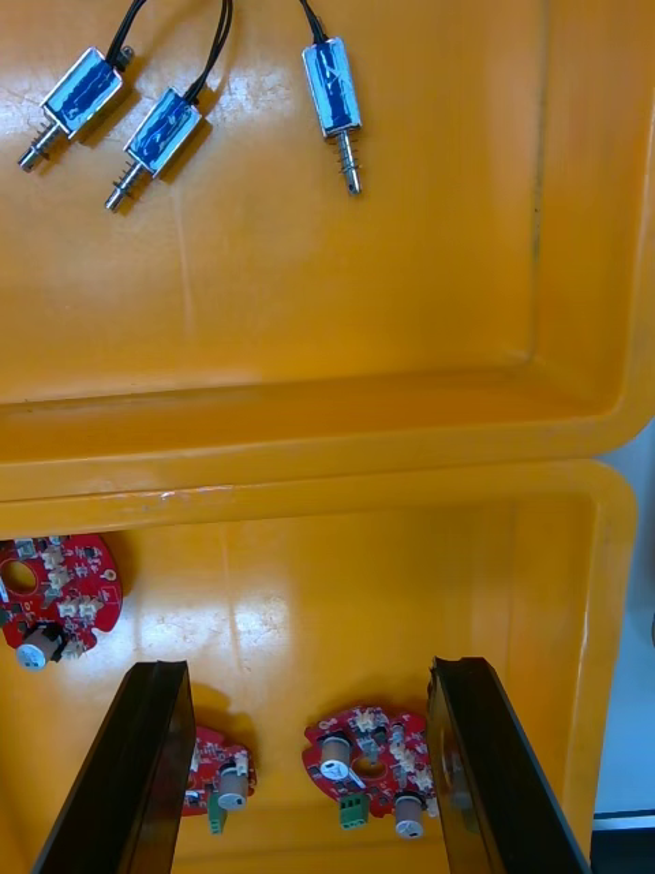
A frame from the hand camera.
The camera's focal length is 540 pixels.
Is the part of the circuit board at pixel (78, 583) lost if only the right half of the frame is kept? yes
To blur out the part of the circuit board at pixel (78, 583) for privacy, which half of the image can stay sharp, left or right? right
